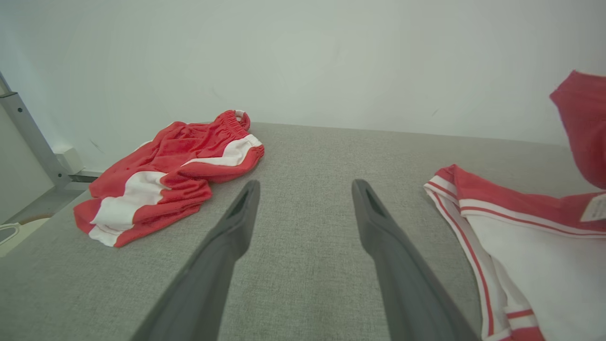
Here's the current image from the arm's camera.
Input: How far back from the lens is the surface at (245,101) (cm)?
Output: About 60.8 centimetres.
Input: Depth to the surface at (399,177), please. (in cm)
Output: Around 29.9 centimetres.
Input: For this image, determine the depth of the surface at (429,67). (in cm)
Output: Around 52.7 centimetres.
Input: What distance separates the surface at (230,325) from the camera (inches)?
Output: About 6.6 inches.
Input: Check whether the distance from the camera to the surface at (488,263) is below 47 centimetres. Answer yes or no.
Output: Yes
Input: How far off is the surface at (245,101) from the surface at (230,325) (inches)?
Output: That's roughly 21.8 inches.
